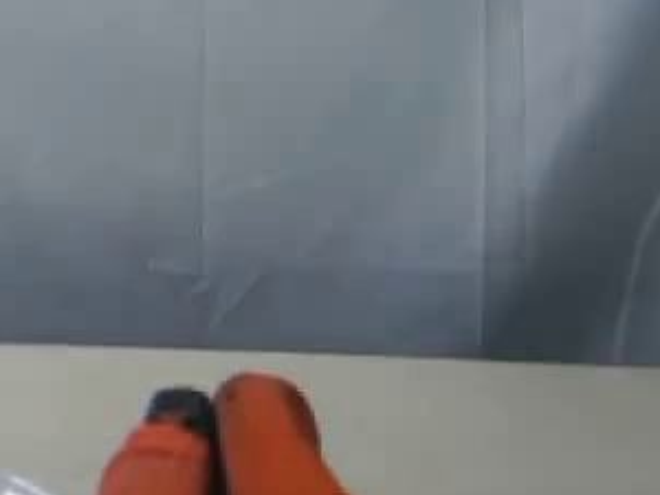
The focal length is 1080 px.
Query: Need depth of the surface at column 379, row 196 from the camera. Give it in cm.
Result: It's about 86.3 centimeters away.
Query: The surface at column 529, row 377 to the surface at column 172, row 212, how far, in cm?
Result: I'd say 29.5 centimeters.
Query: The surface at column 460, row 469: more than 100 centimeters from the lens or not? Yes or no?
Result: No.
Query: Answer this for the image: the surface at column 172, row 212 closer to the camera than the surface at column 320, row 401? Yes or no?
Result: No.
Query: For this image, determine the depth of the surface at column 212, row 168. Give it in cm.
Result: I'd estimate 84.2 centimeters.
